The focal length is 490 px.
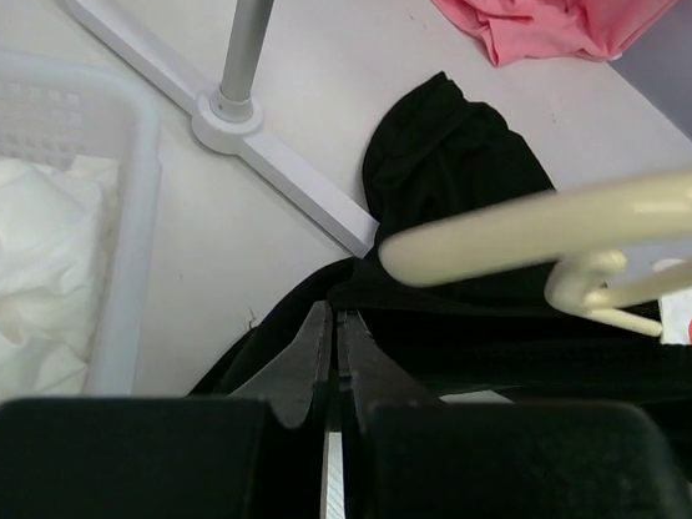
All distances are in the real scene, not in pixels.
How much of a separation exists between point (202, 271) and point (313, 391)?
30.6cm

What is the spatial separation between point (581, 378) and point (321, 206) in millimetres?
268

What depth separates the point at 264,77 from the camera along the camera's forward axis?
0.465 metres

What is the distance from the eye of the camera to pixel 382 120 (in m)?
0.487

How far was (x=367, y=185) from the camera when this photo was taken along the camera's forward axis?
0.448m

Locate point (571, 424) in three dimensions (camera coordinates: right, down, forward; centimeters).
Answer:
(1.5, 1.1, 3.3)

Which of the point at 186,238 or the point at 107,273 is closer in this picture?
the point at 107,273

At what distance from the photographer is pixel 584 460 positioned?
31 millimetres

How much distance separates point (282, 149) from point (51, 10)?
0.242m

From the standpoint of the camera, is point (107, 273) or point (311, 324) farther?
point (107, 273)

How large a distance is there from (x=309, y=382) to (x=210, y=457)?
5.5 centimetres

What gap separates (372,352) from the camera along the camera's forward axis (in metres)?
0.102

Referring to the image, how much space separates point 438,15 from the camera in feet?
1.935

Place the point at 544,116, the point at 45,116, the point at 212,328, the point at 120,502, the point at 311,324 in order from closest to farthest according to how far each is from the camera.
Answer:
the point at 120,502 < the point at 311,324 < the point at 45,116 < the point at 212,328 < the point at 544,116

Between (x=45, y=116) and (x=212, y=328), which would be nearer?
(x=45, y=116)

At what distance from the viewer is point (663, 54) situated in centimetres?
66.1

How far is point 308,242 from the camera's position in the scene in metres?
0.407

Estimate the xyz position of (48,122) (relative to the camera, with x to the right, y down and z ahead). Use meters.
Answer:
(-0.190, -0.087, 0.305)

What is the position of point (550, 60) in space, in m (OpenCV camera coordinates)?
(0.266, -0.258, 0.624)

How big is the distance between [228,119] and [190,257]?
118mm

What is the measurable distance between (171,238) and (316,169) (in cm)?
14.2

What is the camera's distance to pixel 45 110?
298 millimetres

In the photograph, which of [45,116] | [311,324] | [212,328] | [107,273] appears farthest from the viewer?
[212,328]
